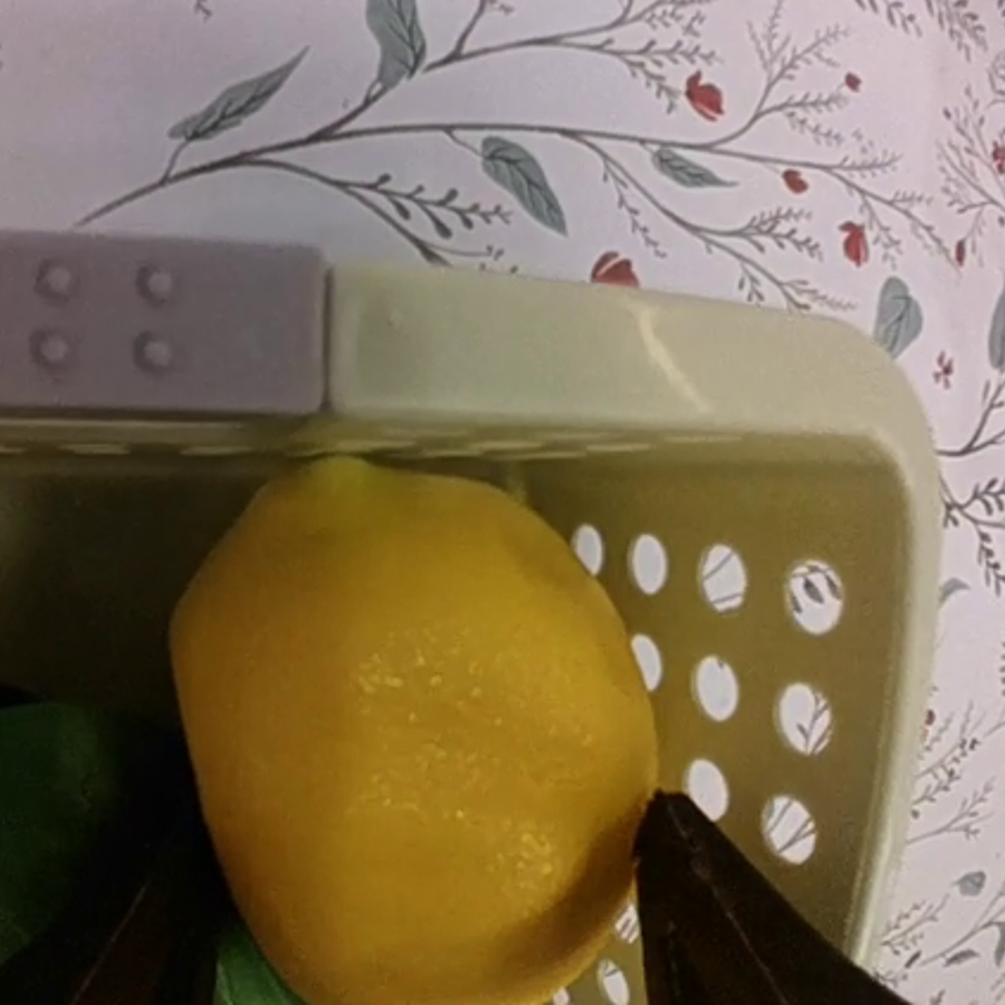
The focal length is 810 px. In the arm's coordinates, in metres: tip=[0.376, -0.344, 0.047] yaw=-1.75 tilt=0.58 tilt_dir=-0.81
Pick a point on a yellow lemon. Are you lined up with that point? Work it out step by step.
Yellow lemon: pixel (416, 709)
Going straight down, the gripper lands at: (430, 833)
Gap right in the picture ~ -0.007 m
Gap up in the picture ~ 0.024 m
Picture right, in the arm's axes = (cos(yaw), sin(yaw)) = (cos(-1.75), sin(-1.75)) = (-0.178, -0.984)
Picture up, in the arm's axes = (-sin(yaw), cos(yaw)) = (0.984, -0.178)
Move = gap right * picture right + gap up * picture up = -0.007 * (-0.178, -0.984) + 0.024 * (0.984, -0.178) = (0.025, 0.003) m
Goal = tip + move = (0.376, -0.344) + (0.025, 0.003) = (0.401, -0.341) m
Length of the move = sqrt(0.025**2 + 0.003**2) = 0.025 m
Lined up (within 0.02 m)? 0.025 >= 0.02, so no
